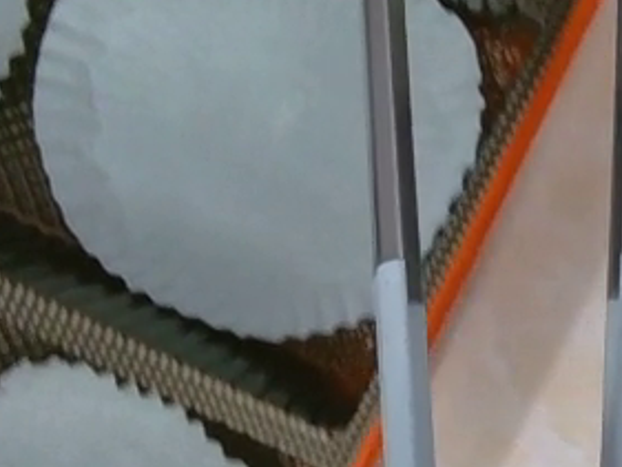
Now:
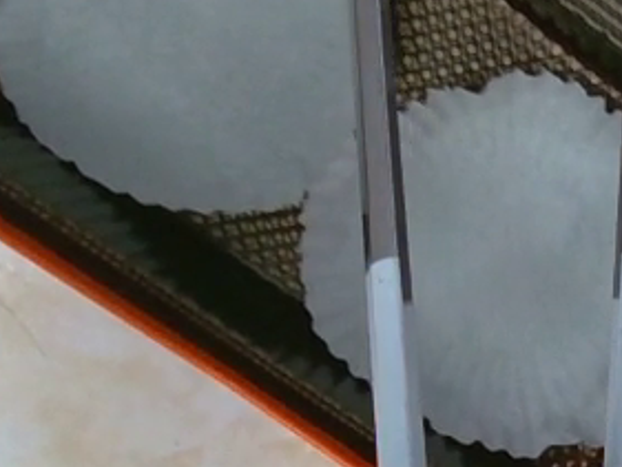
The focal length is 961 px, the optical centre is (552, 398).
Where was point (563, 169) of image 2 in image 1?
[109, 430]
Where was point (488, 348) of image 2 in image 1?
out of view
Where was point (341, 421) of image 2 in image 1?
out of view
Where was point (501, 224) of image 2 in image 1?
out of view
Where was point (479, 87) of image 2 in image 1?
out of view
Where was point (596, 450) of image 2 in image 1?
out of view
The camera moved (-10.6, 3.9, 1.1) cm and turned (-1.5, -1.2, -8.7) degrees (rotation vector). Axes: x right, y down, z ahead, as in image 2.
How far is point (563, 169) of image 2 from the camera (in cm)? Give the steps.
Same point in image 1: (109, 430)
Lens distortion: small
With the camera's turn undone = (109, 430) rotated by (1.5, 1.2, 8.7) degrees = (135, 340)
Disparity in x = 135 - 563 = -428 px
Pixels from centre = 135 - 552 = -417 px
Depth = (focal length * move right - pixels from centre * move ahead) / disparity = (961 * (-10.6) - (-417) * 1.1) / (-428) = (-10186.6 - (-458.7)) / (-428) = -9727.9 / (-428) = 22.7 cm
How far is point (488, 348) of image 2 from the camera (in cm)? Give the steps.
Same point in image 1: out of view, so can't triangulate
Depth by eye: about 23.9 cm
